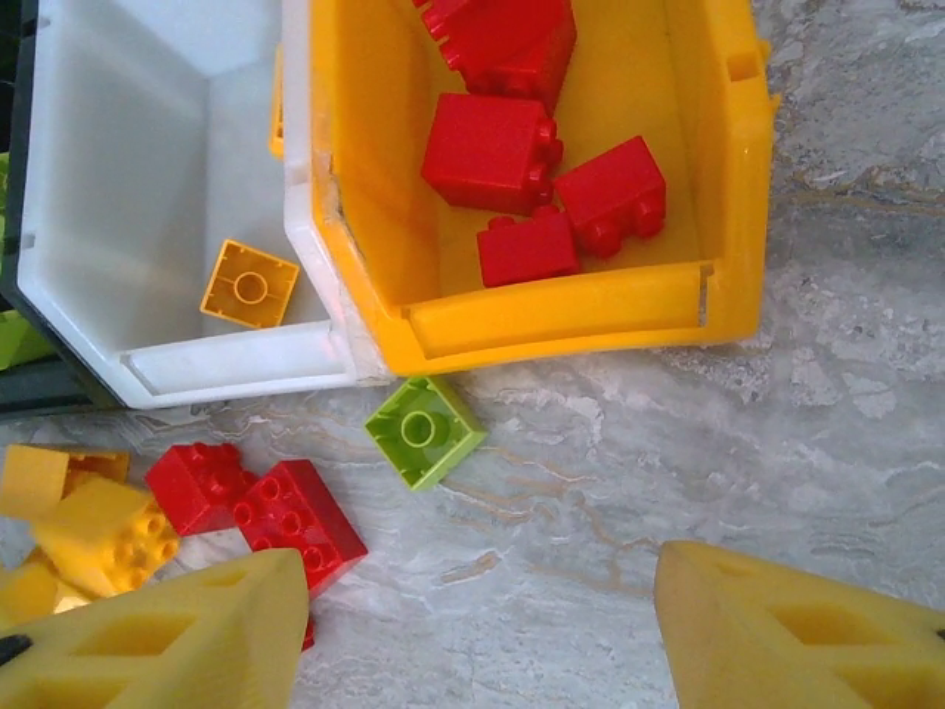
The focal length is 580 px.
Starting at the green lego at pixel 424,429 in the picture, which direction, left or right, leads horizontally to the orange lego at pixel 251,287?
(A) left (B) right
A
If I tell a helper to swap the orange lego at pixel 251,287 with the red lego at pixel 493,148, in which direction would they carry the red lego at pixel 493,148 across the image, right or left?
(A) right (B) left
B
